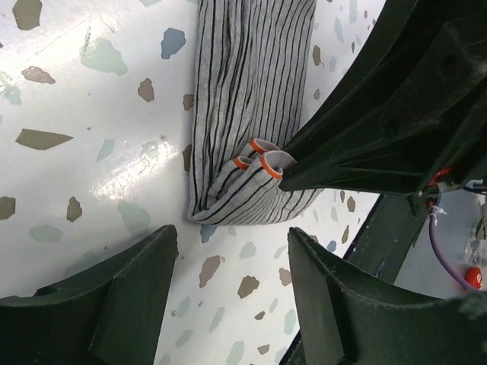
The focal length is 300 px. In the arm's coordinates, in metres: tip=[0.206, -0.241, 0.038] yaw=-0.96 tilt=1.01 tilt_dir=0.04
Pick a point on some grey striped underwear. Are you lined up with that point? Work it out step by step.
Grey striped underwear: at (253, 47)
Where the gripper would land, going straight down: (201, 226)
Gap right in the image ≈ 0.034 m
Gap up in the image ≈ 0.108 m
Image right, in the arm's axes = (cos(yaw), sin(yaw)) = (cos(-0.96), sin(-0.96)) = (0.574, -0.819)
Image up, in the arm's axes = (-sin(yaw), cos(yaw)) = (0.819, 0.574)
Move = gap right × image right + gap up × image up = 0.034 × (0.574, -0.819) + 0.108 × (0.819, 0.574) = (0.108, 0.034) m
Goal = tip + move = (0.206, -0.241) + (0.108, 0.034) = (0.314, -0.207) m
Length of the move = √(0.108² + 0.034²) = 0.113 m
Lined up (within 0.02 m)? 0.113 ≥ 0.02, so no
